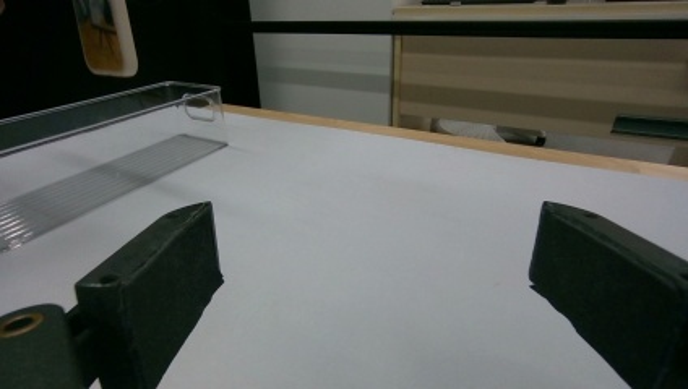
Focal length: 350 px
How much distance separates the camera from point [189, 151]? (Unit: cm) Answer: 41.6 cm
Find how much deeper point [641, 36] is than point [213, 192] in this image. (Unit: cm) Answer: 48.7 cm
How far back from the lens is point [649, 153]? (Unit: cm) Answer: 120.5 cm
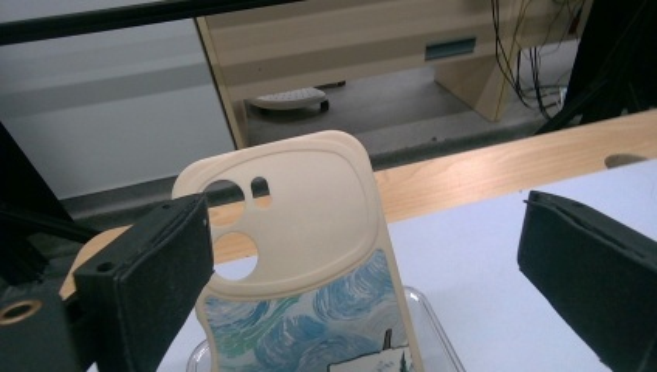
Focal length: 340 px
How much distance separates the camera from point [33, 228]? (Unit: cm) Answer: 101.7 cm
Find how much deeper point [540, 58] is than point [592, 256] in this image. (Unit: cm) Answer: 140.0 cm
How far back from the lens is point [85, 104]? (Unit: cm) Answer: 111.8 cm
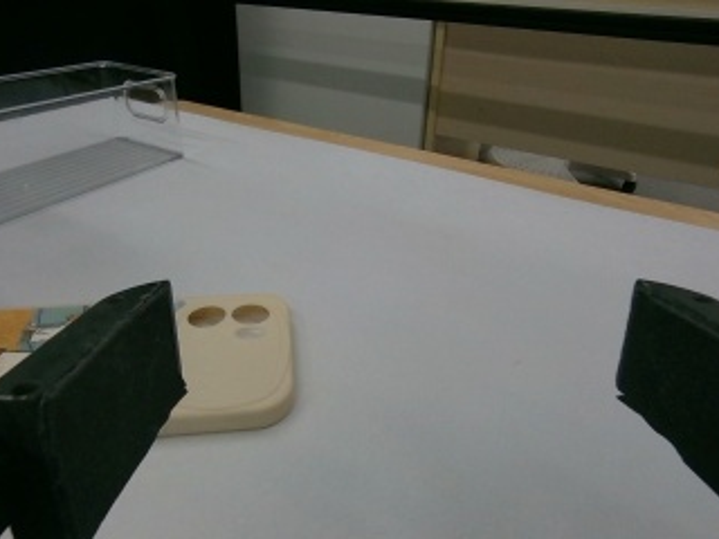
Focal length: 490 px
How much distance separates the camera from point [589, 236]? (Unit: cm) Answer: 34.5 cm
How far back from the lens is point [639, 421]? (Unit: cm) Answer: 20.7 cm
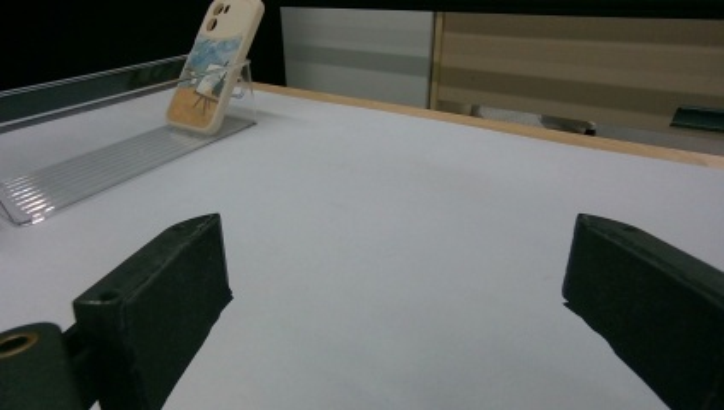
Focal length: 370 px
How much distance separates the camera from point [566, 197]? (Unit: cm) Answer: 29.5 cm
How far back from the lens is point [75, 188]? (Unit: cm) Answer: 31.7 cm
